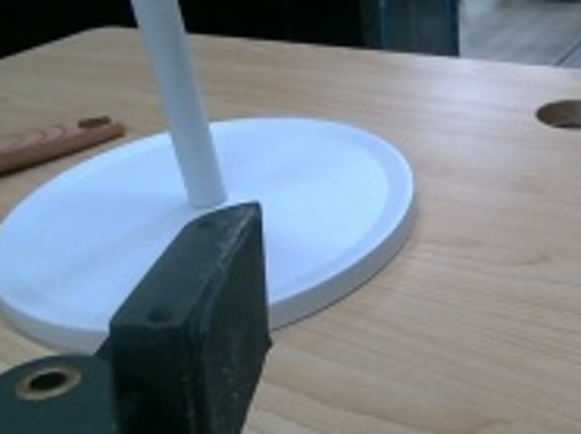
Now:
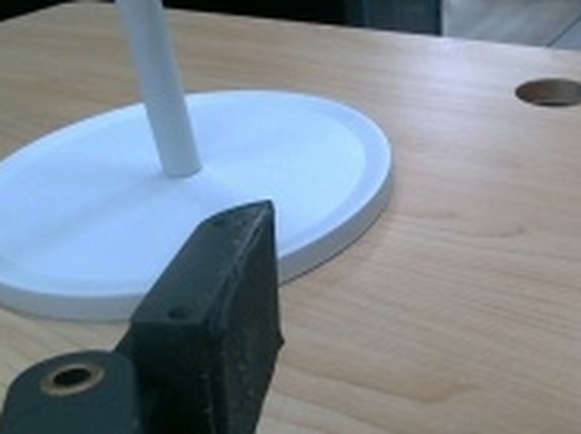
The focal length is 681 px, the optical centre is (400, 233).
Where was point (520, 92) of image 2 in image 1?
[540, 114]
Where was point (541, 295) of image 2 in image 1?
[567, 325]
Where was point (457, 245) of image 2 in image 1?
[482, 273]
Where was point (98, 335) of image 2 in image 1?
hidden
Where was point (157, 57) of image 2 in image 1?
[183, 92]
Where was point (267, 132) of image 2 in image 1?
[290, 160]
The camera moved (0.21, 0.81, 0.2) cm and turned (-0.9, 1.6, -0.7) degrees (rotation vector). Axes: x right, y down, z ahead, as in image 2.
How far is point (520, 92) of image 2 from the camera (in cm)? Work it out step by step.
In image 1: (540, 114)
Lens distortion: small
Corrected for the turn = (540, 114) rotated by (0.9, -1.6, 0.7) degrees = (522, 105)
Disparity in y = 105 - 92 = 13 px
Pixels from centre = 105 - 233 = -128 px
Depth = (focal length × move down - pixels from centre × move ahead) / disparity = (681 × 0.81 - (-128) × 0.2) / 13 = (551.61 - (-25.6)) / 13 = 577.21 / 13 = 44.4 cm
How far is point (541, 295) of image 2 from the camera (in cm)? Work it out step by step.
In image 1: (567, 325)
Lens distortion: small
Corrected for the turn = (567, 325) rotated by (0.9, -1.6, 0.7) degrees = (546, 315)
Disparity in y = 315 - 295 = 20 px
Pixels from centre = 315 - 233 = 82 px
Depth = (focal length × move down - pixels from centre × move ahead) / disparity = (681 × 0.81 - 82 × 0.2) / 20 = (551.61 - 16.4) / 20 = 535.21 / 20 = 26.8 cm
